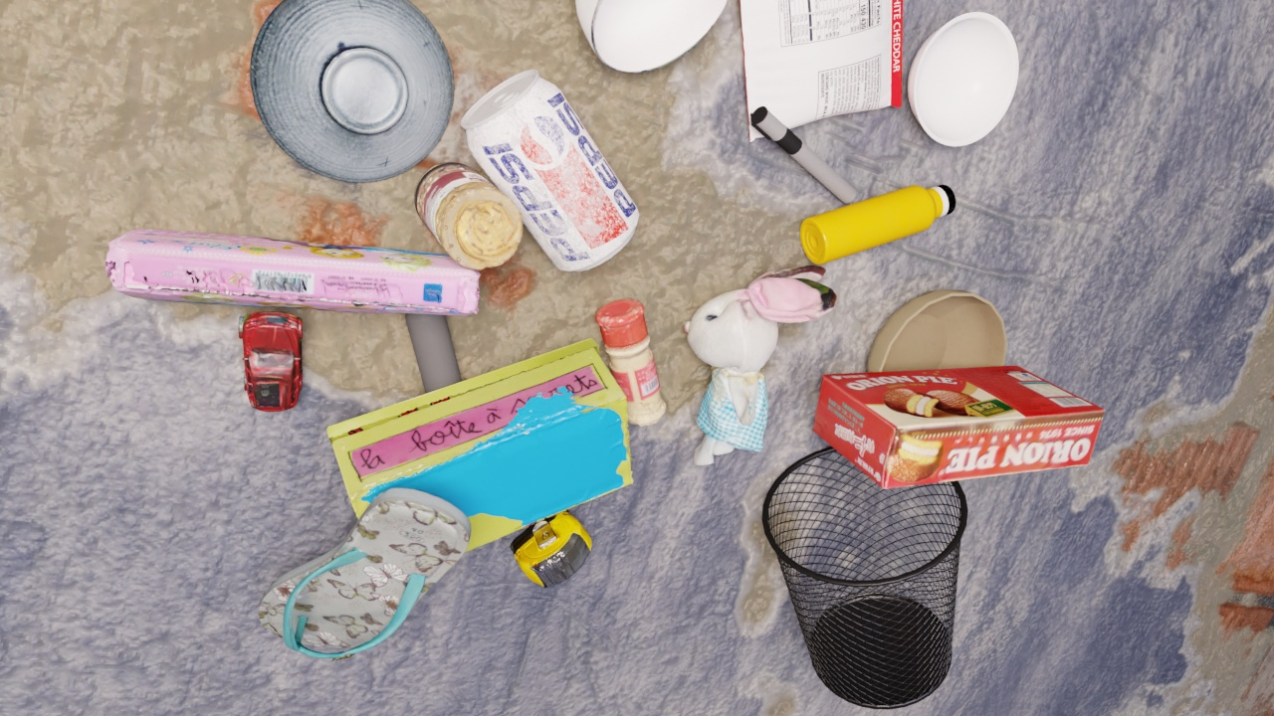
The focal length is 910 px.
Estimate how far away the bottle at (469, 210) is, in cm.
64.7
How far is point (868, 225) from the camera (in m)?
0.801
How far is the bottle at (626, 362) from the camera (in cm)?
78.0
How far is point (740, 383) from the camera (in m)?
0.753
